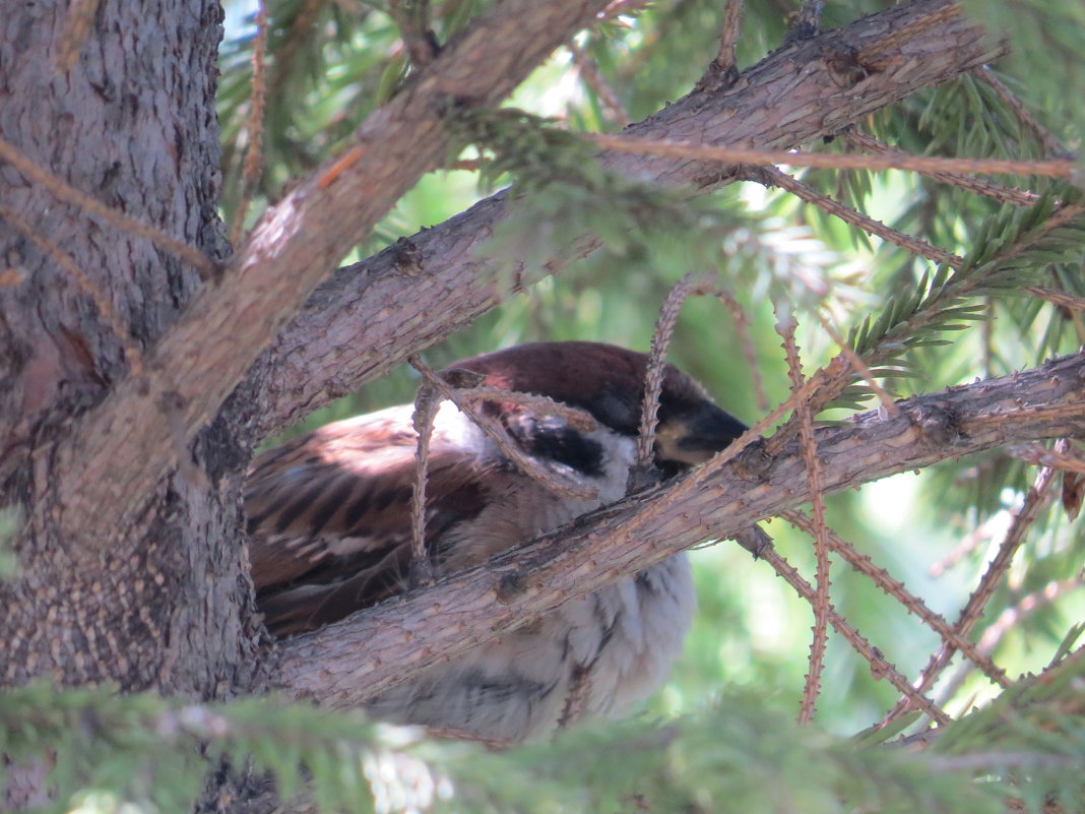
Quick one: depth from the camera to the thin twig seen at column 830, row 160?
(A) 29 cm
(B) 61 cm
A
